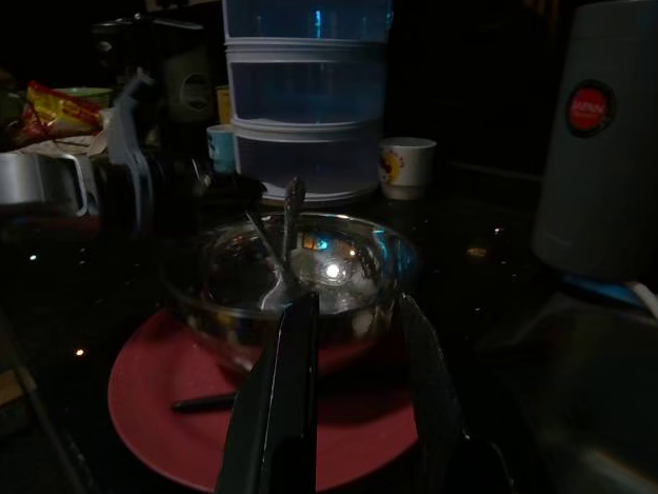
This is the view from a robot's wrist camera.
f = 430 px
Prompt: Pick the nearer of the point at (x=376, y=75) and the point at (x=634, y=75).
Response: the point at (x=634, y=75)

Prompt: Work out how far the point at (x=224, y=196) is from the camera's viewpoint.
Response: about 0.326 metres

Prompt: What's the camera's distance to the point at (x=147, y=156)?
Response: about 0.306 metres

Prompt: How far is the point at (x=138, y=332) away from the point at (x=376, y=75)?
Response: about 0.454 metres

